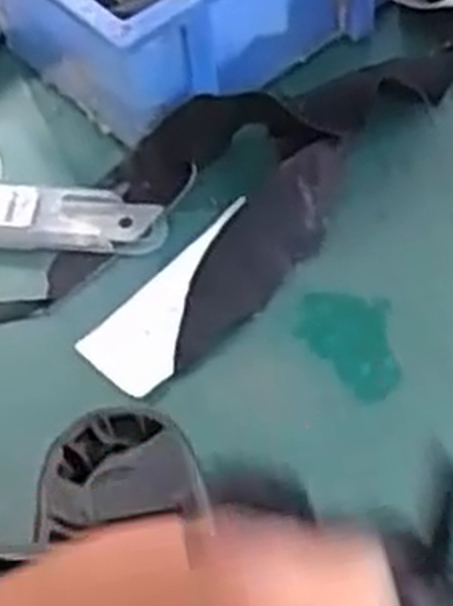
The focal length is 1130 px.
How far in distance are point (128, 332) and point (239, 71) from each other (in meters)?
0.12

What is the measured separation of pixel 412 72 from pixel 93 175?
14.2 cm

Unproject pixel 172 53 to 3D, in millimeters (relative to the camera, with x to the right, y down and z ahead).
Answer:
(-19, -90, 414)

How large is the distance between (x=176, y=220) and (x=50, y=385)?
0.08 meters

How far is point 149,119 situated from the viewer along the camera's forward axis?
1.440 feet

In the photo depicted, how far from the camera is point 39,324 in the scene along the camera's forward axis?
42.3 centimetres

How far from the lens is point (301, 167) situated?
434 mm

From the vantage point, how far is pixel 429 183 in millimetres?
445

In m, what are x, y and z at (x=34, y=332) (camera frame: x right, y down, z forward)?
(-0.070, 0.011, 0.422)

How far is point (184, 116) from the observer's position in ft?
1.42

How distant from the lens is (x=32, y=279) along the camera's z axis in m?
0.44

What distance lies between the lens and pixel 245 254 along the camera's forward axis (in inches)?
16.87

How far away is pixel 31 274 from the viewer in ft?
1.45

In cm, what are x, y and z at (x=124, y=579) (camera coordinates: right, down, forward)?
(-1.7, 4.5, 18.7)

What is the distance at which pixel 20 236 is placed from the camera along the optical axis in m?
0.44
